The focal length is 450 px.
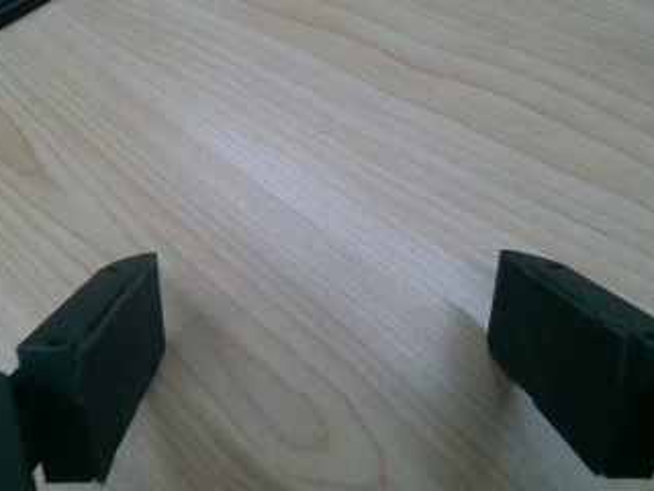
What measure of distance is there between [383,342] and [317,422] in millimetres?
23

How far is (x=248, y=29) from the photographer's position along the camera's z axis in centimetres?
15.7

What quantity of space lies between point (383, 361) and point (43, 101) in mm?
130

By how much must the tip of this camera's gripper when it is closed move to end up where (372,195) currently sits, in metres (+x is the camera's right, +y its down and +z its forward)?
(0.014, -0.020, 0.012)

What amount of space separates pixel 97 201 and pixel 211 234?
34mm

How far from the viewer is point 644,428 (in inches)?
2.52

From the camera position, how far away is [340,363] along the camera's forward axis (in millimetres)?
101

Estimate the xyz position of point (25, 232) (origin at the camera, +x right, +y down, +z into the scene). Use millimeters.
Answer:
(-80, -4, 111)

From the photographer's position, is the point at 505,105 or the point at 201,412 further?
the point at 505,105

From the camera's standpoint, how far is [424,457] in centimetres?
9.3

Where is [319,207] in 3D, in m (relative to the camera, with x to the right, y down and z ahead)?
(-0.002, -0.010, 0.121)

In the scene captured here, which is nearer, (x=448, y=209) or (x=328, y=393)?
(x=328, y=393)

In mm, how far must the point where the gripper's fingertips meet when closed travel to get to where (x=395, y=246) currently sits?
20

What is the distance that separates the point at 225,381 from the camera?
97 millimetres

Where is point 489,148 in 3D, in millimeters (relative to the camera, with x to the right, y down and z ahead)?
(48, -29, 136)

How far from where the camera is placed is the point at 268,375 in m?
0.098

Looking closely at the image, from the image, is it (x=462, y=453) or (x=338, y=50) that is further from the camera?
(x=338, y=50)

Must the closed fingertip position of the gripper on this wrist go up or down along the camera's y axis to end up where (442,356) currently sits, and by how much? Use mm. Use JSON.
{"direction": "down", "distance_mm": 19}

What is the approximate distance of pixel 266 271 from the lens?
0.363 ft

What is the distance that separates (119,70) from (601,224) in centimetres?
15.3

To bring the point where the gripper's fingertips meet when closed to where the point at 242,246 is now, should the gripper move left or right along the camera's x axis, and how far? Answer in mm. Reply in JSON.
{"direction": "left", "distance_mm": 21}

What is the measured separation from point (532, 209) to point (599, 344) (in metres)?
0.067

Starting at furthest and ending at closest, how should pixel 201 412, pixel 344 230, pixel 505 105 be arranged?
pixel 505 105
pixel 344 230
pixel 201 412

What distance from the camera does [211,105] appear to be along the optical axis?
0.450ft

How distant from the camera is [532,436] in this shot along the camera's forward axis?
9.7cm

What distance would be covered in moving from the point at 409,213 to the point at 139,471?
0.290 ft

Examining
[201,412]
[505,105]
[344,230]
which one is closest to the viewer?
[201,412]
